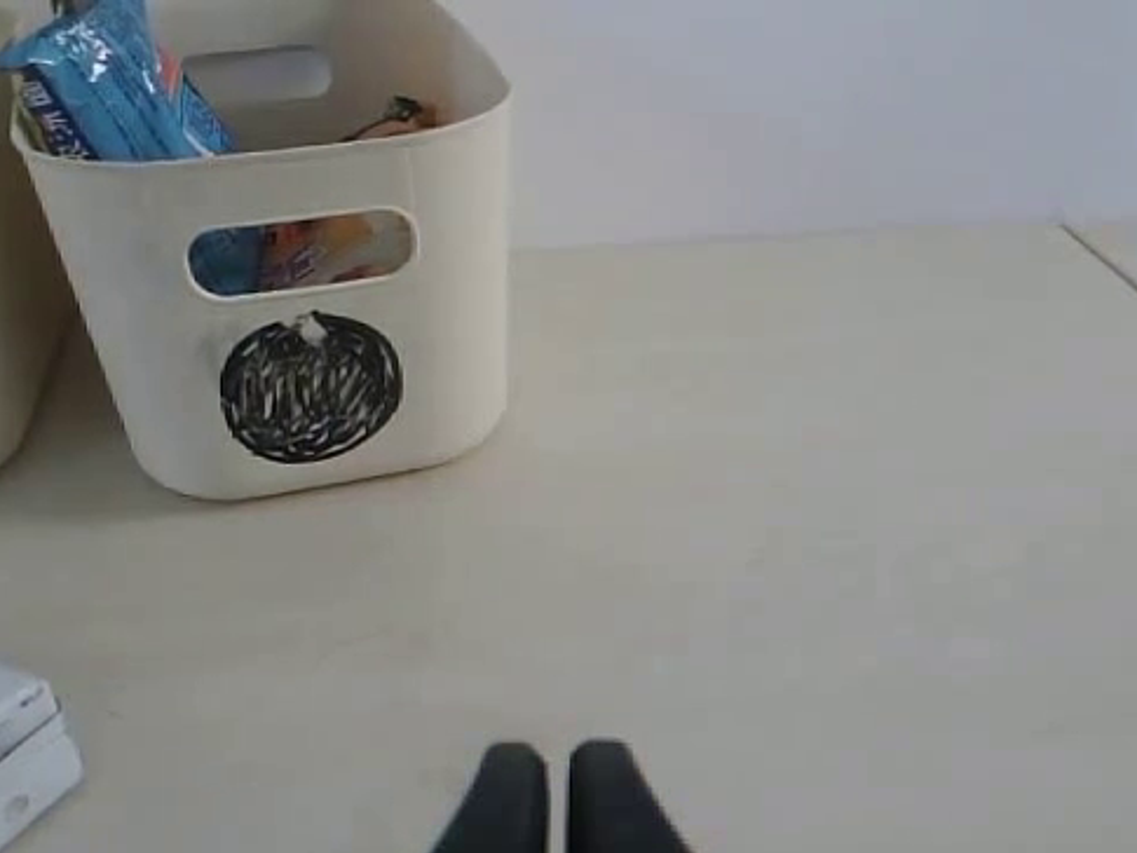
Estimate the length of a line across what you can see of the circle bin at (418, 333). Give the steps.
Real size ≈ 15.8 cm
Edge pixels: (59, 249), (507, 249)
Apparent size = 507 - 59 = 448 px
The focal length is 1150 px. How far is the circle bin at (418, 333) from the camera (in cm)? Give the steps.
Depth = focal length * real size / apparent size = 1150 * 15.8 / 448 = 40.6 cm
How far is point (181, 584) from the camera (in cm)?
42.8
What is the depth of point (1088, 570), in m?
0.424
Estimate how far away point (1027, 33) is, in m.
0.615
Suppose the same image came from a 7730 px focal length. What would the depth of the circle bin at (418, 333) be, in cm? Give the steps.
Depth = focal length * real size / apparent size = 7730 * 15.8 / 448 = 272.6 cm
